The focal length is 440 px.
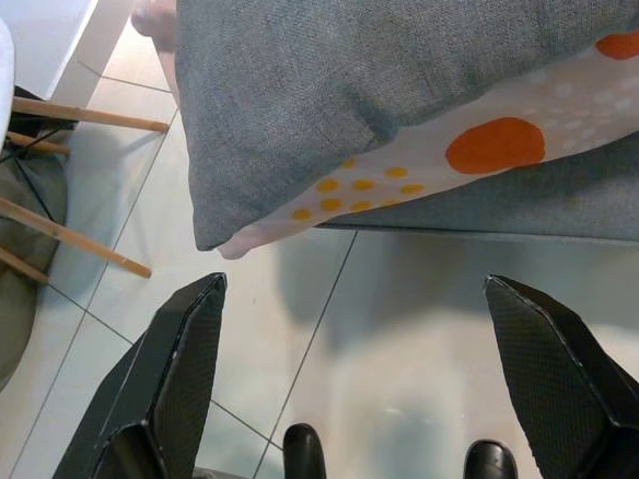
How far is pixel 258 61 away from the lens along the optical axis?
6.36 inches

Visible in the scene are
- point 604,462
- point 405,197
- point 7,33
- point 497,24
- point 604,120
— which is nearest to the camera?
point 604,462

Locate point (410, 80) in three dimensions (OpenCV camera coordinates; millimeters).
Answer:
(33, -59, 161)

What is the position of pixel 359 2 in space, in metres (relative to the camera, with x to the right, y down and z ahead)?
(0.013, -0.079, 0.144)

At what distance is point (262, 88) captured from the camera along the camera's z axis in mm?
165

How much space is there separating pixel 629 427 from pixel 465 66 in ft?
0.432

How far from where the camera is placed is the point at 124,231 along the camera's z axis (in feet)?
3.605

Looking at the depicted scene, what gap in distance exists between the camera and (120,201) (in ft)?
3.703

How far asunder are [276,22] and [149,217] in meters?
0.998

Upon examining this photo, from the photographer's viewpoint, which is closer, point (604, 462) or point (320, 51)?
point (604, 462)

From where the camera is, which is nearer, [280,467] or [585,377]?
[585,377]

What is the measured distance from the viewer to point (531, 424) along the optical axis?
3.61 inches

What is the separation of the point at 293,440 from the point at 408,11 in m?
0.749

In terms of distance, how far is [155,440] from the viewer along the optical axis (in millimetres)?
67

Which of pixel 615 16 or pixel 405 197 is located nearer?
pixel 615 16

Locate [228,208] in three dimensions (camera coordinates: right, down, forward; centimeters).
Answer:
(-4.5, -1.6, 21.4)

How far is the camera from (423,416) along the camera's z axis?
0.691 m

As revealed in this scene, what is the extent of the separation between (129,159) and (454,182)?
41.07 inches

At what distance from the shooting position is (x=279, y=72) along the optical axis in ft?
0.525

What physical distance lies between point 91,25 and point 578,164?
1.355 m

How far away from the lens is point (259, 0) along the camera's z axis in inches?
6.20

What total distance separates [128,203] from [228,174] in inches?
40.26

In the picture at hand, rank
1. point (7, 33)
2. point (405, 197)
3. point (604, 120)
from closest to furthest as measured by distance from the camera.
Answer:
point (604, 120)
point (405, 197)
point (7, 33)
